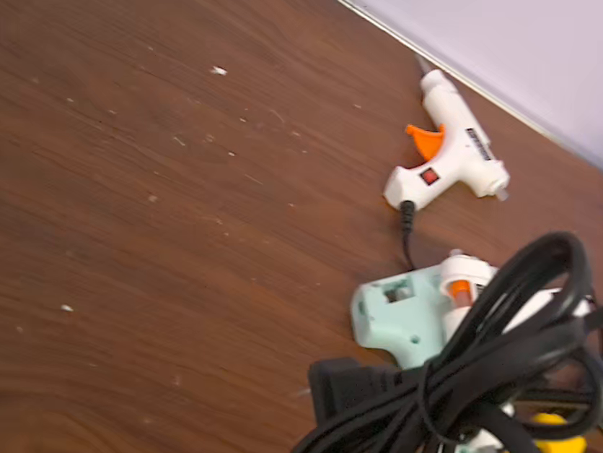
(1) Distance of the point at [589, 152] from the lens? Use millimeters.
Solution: Roughly 466 millimeters.
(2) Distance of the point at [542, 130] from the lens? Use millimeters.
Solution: Roughly 470 millimeters.
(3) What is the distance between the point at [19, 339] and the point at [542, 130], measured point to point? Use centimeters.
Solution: Roughly 45.0 centimeters.
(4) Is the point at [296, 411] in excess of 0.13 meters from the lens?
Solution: Yes.
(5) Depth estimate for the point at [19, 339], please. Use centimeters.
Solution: Roughly 24.6 centimeters.
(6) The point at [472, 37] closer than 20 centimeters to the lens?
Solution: No.
